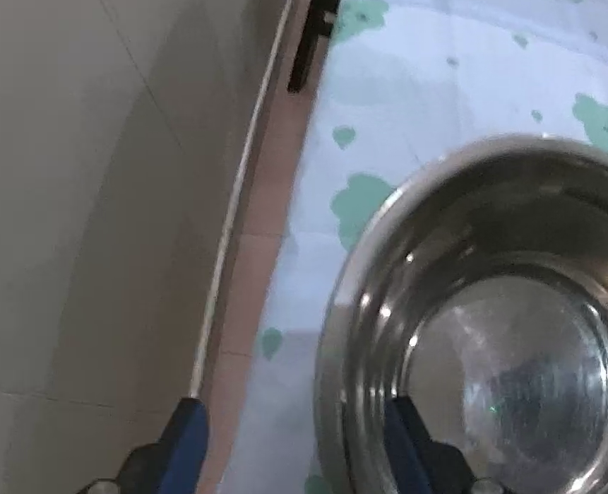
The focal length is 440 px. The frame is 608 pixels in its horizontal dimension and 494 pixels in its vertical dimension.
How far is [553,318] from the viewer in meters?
0.167

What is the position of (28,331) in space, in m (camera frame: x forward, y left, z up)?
(0.334, 0.254, -0.071)

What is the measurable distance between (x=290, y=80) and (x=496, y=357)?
46.13 inches

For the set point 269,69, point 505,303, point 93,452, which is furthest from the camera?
point 269,69

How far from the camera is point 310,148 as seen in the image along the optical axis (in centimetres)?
21.0

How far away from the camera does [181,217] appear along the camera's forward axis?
678mm

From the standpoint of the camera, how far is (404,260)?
0.145 metres

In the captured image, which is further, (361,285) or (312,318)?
(312,318)

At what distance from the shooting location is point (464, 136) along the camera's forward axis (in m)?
0.205

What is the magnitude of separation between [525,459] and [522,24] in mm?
261

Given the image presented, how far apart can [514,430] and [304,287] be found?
0.109 metres

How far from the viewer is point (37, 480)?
0.332 m

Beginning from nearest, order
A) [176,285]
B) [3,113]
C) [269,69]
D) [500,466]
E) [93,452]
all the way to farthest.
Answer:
[500,466], [3,113], [93,452], [176,285], [269,69]

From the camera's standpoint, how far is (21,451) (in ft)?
1.027

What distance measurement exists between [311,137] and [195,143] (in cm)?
52.7

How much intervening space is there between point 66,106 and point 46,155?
0.054 m

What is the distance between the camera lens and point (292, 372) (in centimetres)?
17.0

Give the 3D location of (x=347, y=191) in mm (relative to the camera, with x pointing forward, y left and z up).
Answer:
(196, -20, 26)

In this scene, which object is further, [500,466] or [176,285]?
[176,285]

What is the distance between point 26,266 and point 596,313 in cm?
41.5

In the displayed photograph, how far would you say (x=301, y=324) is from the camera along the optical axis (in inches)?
6.97

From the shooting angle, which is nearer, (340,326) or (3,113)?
(340,326)

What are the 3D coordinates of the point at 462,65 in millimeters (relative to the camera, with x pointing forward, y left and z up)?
(223, -91, 107)
